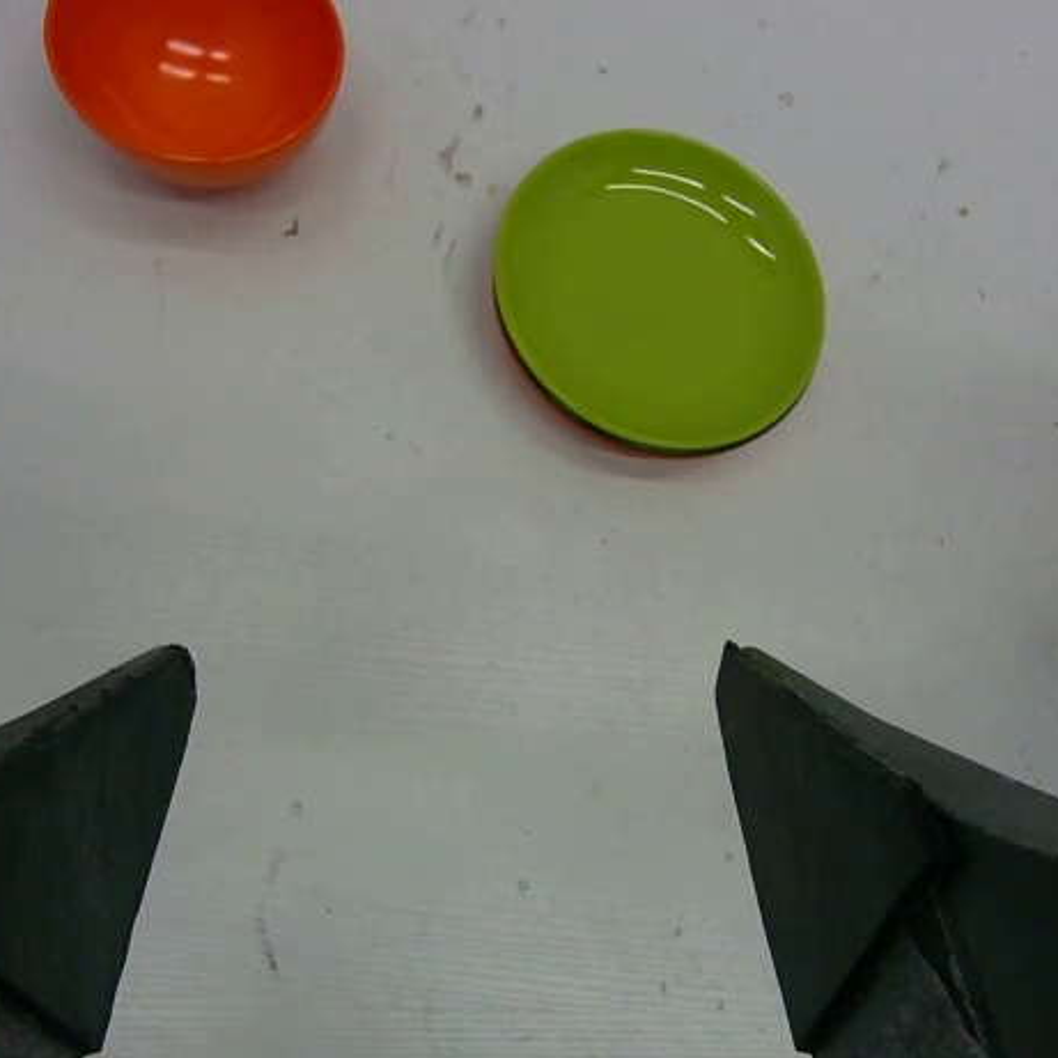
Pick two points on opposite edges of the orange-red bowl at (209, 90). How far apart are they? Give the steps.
True span ~ 10.2 cm
Opposite edges: (63, 94), (336, 94)
Apparent span = 336 - 63 = 273 px
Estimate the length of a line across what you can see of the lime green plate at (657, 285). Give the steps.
True span ~ 15.0 cm
Opposite edges: (505, 213), (813, 367)
Apparent span = sqrt((813 - 505)**2 + (367 - 213)**2) = 344 px
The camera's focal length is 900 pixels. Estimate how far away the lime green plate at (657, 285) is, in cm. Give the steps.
Depth = focal length * true span / apparent span = 900 * 15.0 / 344 = 39.2 cm
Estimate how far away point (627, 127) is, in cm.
43.7
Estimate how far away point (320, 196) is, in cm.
39.9
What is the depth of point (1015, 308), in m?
0.45
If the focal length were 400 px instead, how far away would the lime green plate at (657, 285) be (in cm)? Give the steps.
Depth = focal length * true span / apparent span = 400 * 15.0 / 344 = 17.4 cm
